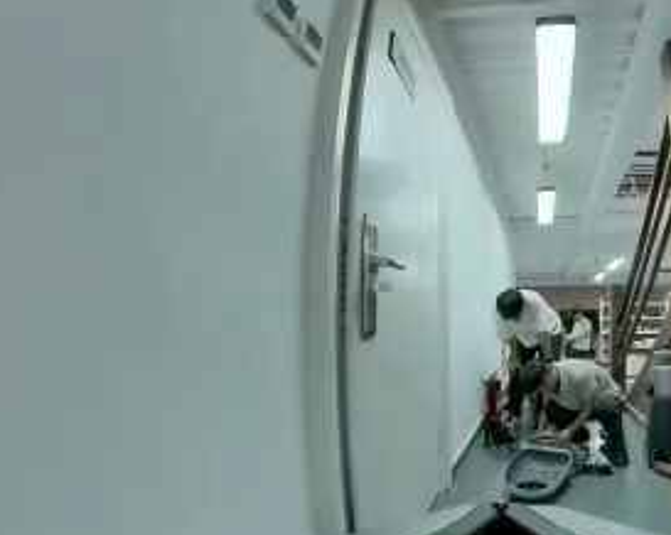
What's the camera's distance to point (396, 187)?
Around 1.60 m

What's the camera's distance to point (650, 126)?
Around 2.40 m

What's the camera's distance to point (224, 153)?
Around 0.85 m

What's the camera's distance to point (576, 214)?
Around 3.42 m

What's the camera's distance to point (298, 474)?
Around 0.94 m

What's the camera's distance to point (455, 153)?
Around 2.63 m

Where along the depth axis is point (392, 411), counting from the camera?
Around 1.47 m

